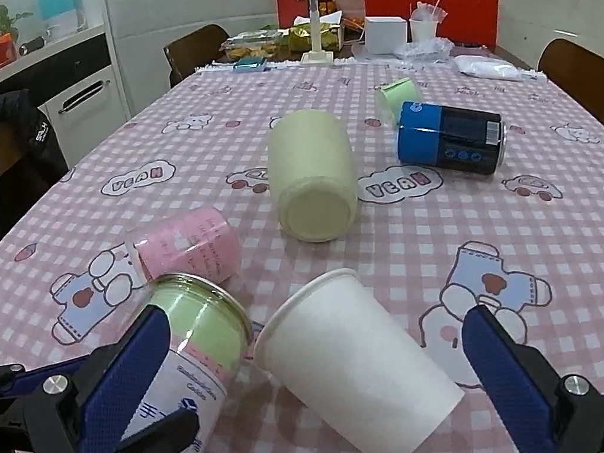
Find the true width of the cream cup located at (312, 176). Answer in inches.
2.8 in or so.
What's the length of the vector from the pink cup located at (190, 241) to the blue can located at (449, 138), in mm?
264 mm
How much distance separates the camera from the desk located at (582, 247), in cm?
The depth is 26.7 cm.
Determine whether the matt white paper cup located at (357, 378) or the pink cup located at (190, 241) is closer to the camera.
The matt white paper cup is nearer.
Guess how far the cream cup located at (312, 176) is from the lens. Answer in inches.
Approximately 10.4 in.
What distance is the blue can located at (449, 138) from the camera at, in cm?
Depth: 34.9 cm.
